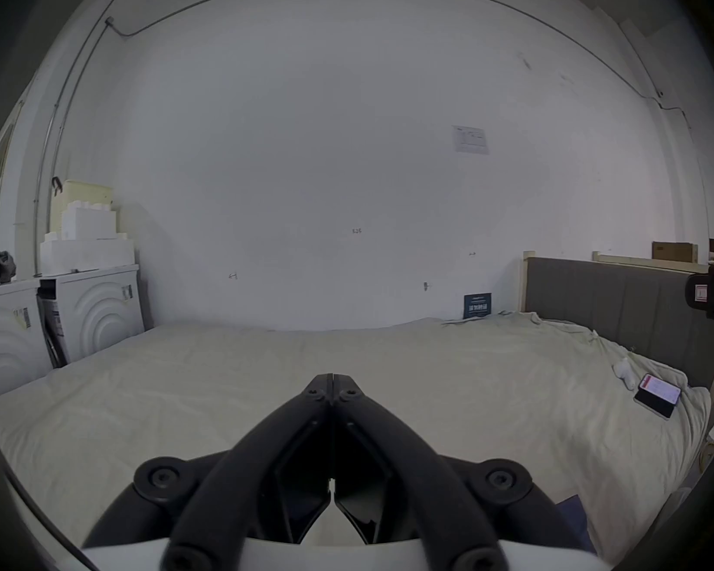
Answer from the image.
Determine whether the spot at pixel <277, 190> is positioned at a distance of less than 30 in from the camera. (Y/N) N.
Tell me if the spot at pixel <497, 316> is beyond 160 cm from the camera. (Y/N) N.
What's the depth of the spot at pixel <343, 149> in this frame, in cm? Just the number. 110.7
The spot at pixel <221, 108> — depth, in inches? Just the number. 39.9
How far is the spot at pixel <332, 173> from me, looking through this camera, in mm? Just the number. 1124
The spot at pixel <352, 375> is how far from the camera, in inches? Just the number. 27.8
